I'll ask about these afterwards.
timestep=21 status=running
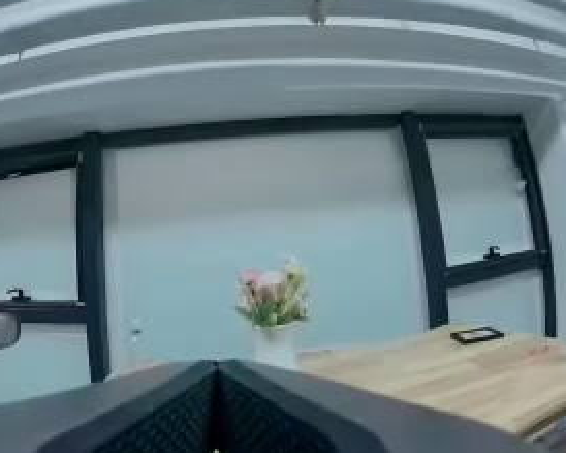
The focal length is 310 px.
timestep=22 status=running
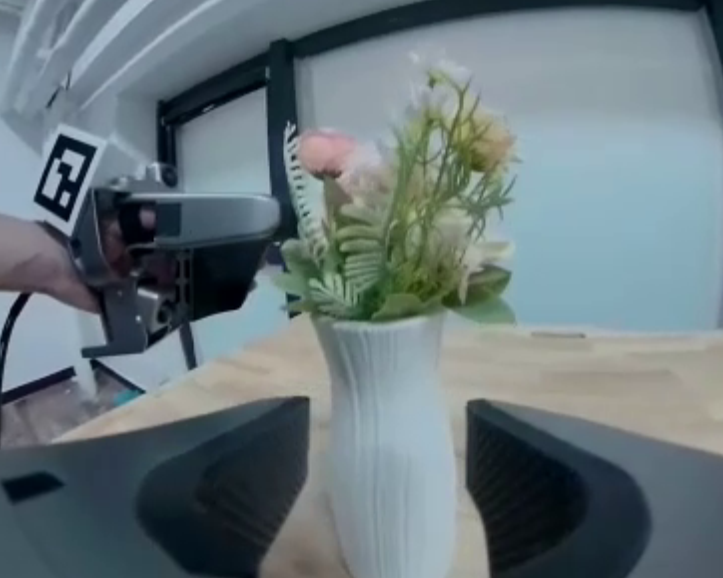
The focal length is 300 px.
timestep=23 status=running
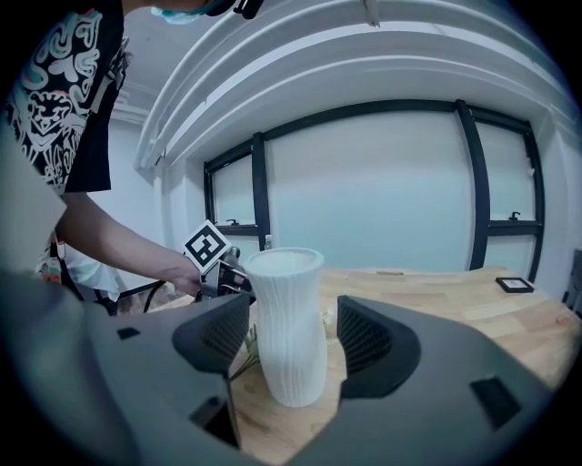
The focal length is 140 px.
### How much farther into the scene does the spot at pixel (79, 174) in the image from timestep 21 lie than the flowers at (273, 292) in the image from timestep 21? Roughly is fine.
approximately 74 centimetres

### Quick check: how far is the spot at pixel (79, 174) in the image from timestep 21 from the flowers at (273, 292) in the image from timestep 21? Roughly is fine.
approximately 129 centimetres

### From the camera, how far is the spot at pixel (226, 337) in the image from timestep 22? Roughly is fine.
approximately 164 centimetres

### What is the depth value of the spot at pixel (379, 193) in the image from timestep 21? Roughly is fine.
approximately 167 centimetres

